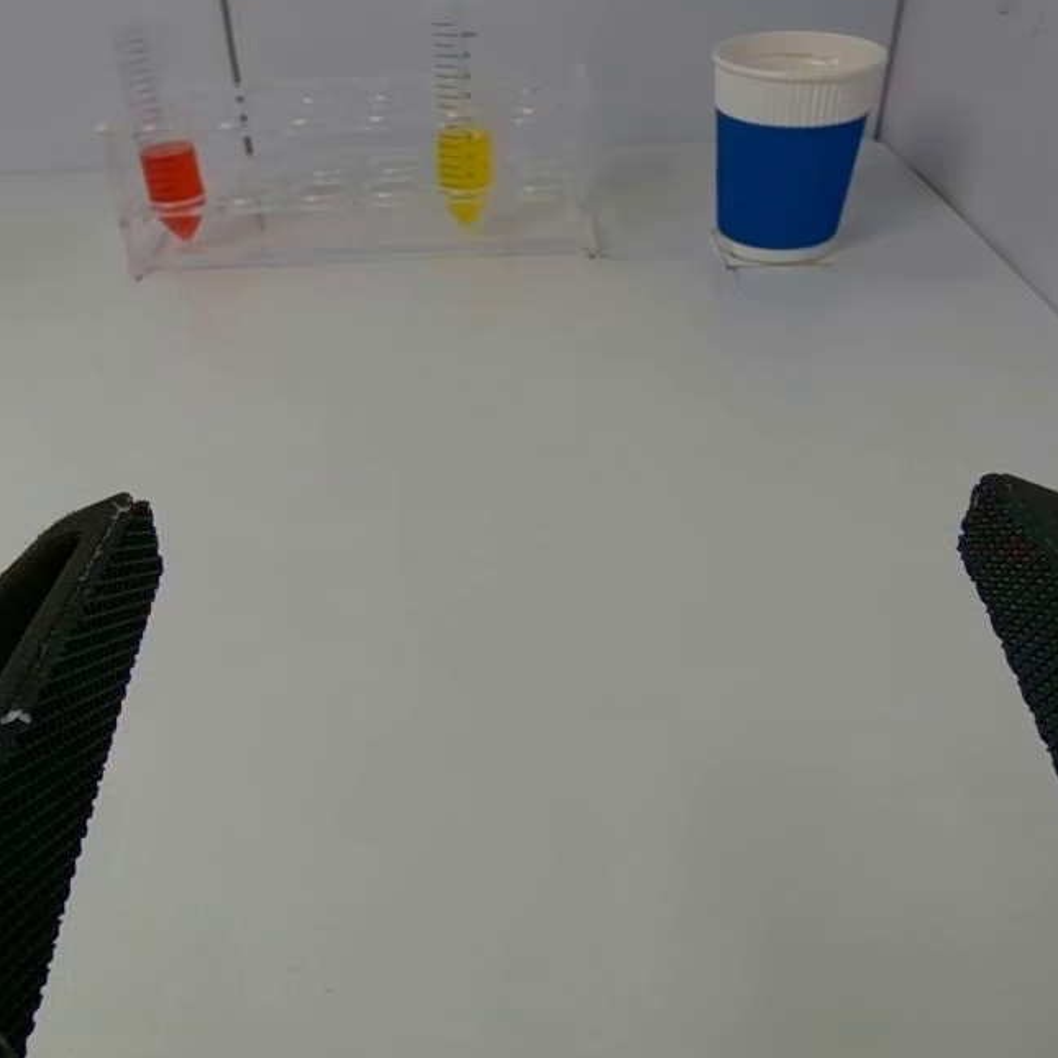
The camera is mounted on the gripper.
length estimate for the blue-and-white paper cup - 10.8 centimetres.
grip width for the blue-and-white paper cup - 6.3 centimetres.
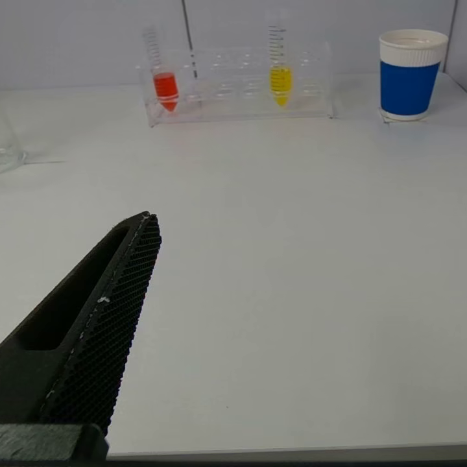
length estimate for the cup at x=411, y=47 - 10.9 centimetres.
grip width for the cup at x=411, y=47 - 6.3 centimetres.
